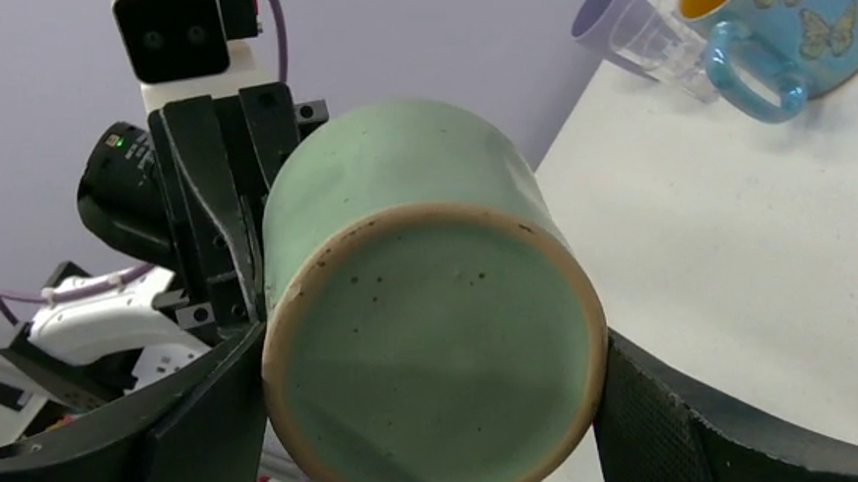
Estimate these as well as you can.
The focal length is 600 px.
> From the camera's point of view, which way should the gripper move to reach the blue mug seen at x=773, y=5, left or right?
Right
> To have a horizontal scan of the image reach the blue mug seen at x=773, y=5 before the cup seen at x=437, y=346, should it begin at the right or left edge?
Right
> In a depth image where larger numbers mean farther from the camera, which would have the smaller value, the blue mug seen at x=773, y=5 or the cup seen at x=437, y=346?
The cup
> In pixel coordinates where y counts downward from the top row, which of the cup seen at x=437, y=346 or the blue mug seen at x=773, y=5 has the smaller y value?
The blue mug
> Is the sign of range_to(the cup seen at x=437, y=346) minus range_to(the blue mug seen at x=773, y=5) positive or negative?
Negative
